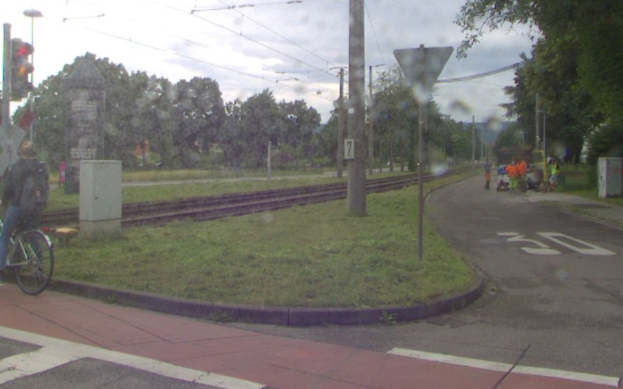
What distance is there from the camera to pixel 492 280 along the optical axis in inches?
385

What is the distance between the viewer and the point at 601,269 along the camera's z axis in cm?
1081

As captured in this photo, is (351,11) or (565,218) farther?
(565,218)

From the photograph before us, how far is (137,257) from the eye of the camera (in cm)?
907

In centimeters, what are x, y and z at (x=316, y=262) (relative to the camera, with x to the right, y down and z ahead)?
(5, 86, 917)

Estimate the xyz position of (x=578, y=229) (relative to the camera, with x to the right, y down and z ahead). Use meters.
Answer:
(6.39, 0.79, 17.15)

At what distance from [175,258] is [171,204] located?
16.1 metres

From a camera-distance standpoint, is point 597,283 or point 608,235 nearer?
point 597,283

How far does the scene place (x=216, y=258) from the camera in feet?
29.7

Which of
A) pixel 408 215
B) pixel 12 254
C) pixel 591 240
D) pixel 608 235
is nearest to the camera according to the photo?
pixel 12 254

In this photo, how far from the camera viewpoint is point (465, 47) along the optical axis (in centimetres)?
2608

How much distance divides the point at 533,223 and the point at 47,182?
1439 cm

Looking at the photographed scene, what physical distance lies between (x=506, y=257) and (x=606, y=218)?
9.15 metres

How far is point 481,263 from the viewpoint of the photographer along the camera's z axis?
11276 mm

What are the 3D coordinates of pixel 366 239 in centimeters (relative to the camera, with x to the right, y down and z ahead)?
(95, 77, 1239)

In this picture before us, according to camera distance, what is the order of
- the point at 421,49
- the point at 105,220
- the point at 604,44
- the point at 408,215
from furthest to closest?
the point at 604,44 > the point at 408,215 > the point at 105,220 > the point at 421,49

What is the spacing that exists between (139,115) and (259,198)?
1842 inches

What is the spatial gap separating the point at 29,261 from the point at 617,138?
1191 inches

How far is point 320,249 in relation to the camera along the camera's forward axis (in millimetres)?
10432

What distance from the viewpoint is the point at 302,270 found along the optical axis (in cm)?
853

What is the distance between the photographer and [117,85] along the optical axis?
232ft

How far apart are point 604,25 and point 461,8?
6604 mm

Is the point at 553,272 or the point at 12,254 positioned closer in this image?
the point at 12,254
